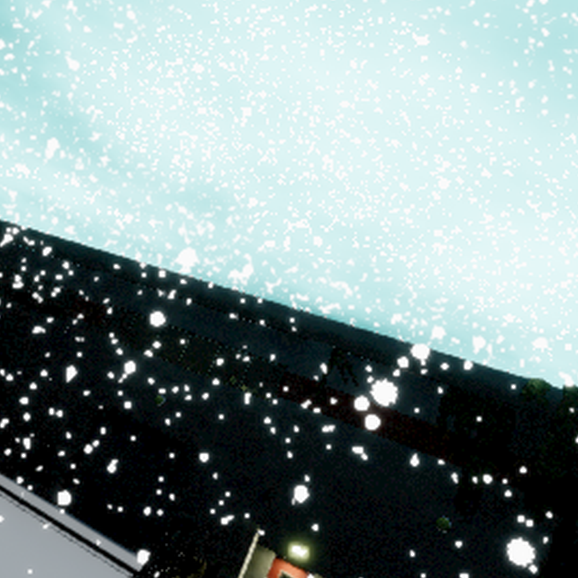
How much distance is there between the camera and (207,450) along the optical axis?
26.5 metres

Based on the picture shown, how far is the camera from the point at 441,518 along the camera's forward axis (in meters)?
23.2

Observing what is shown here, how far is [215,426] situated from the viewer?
87.7ft

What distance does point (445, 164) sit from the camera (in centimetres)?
1578

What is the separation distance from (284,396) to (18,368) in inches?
512

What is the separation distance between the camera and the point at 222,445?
26355 mm

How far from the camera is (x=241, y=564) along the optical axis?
24246mm

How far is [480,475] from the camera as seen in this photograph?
23.4 m

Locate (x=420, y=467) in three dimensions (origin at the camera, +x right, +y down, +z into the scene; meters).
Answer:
(4.11, 5.91, 24.17)

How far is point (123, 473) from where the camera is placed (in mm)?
27354

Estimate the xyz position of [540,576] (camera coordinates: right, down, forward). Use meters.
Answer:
(7.06, 8.37, 21.96)

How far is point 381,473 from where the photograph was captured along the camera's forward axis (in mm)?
24421

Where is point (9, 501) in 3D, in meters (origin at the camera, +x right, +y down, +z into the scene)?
(-10.55, 8.03, 24.76)

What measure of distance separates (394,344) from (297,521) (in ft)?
23.2

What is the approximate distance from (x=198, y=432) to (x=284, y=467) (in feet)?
12.4

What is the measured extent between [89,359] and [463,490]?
52.1 ft

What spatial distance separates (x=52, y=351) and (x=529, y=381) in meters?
19.5

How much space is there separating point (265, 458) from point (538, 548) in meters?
8.89
